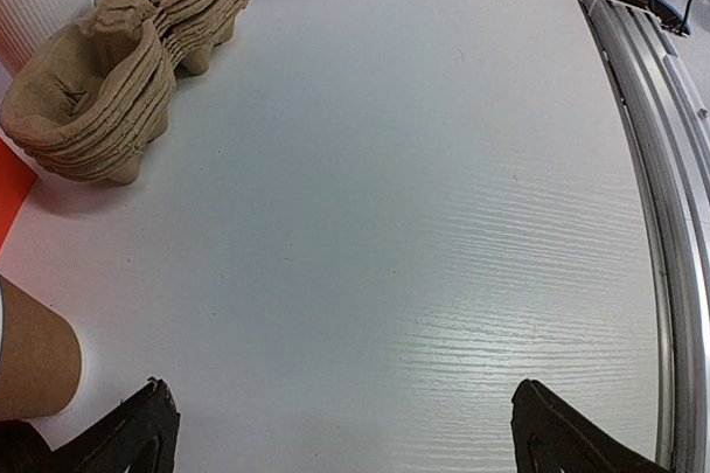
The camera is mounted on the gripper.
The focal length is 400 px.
### How far does the brown paper cup near (37, 374) sit from the gripper fingertips?
The gap is 16.0 centimeters.

